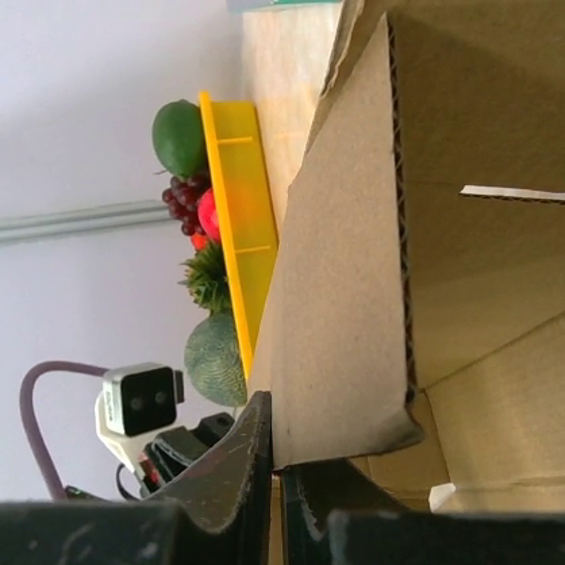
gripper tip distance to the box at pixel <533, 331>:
9.1 cm
